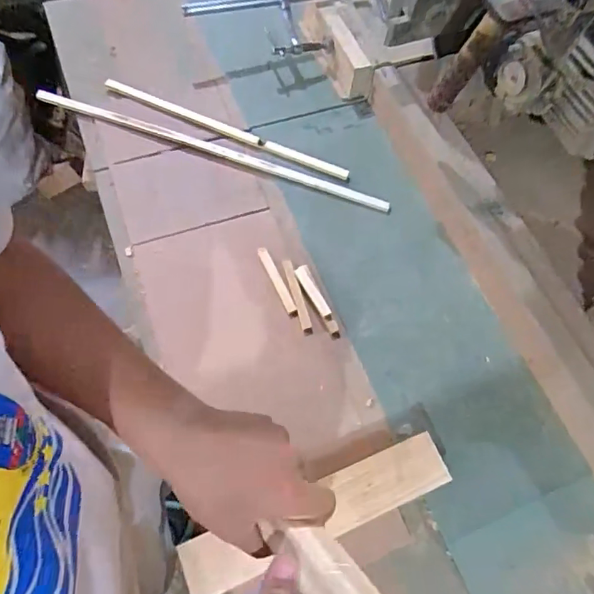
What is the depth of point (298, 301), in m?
0.671
